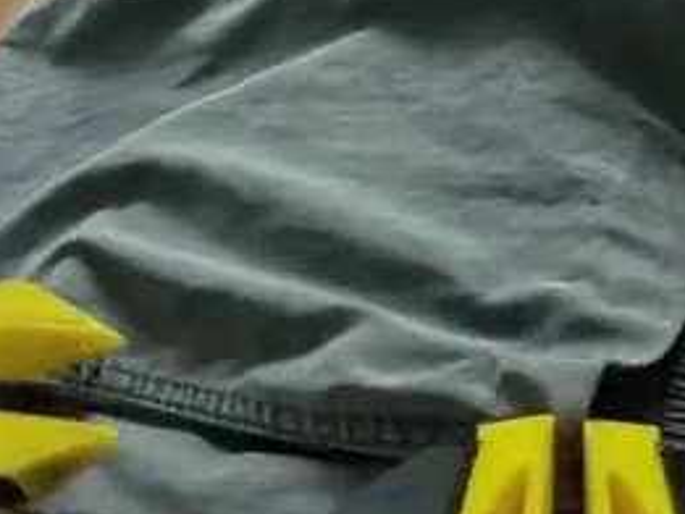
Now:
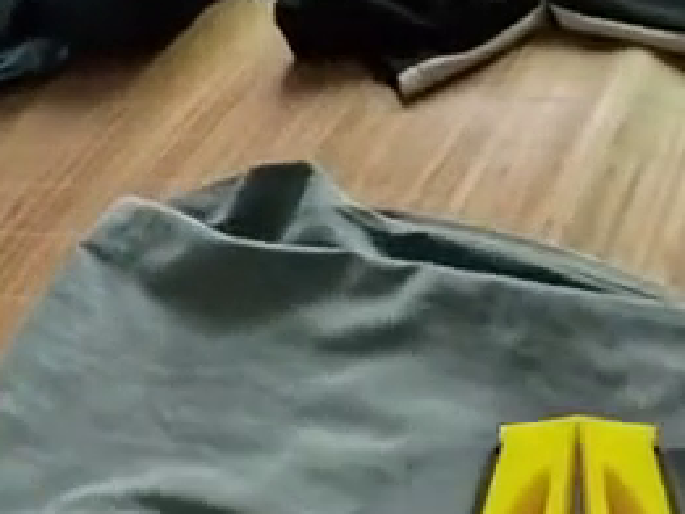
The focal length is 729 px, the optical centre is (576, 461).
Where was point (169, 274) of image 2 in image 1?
[71, 39]
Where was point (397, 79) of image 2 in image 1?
out of view
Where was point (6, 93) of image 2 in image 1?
out of view
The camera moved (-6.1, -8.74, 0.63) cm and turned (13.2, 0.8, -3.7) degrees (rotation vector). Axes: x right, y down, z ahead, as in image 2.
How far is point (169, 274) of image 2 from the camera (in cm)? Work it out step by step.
In image 1: (71, 39)
Lens distortion: too large to triangulate
Depth ~ 39.9 cm
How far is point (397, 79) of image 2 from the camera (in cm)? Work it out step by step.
In image 1: out of view, so can't triangulate
Depth ~ 51.1 cm
